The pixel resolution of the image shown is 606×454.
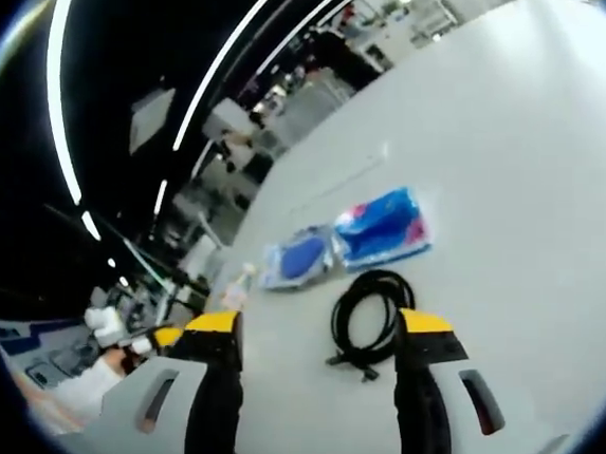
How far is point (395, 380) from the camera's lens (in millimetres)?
160

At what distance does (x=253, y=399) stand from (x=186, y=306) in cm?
154.0

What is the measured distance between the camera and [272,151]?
3.183 meters

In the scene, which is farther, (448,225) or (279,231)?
(279,231)

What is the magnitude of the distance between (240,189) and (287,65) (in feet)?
8.936

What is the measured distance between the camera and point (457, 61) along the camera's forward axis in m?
0.343

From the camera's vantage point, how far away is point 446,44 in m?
0.432

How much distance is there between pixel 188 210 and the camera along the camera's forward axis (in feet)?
15.433

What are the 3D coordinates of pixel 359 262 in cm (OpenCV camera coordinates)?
(7.4, 4.8, 28.9)

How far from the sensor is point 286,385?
9.99 inches

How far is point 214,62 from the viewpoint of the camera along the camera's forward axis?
311.4 centimetres

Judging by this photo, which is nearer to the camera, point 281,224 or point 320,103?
point 281,224

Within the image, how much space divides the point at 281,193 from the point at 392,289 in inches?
23.81

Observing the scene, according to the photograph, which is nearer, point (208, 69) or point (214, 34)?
point (214, 34)

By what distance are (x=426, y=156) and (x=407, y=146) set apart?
0.065 m

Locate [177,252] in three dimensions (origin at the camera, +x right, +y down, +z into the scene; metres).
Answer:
(-2.971, 0.651, 4.680)

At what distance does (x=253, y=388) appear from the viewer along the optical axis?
0.296m
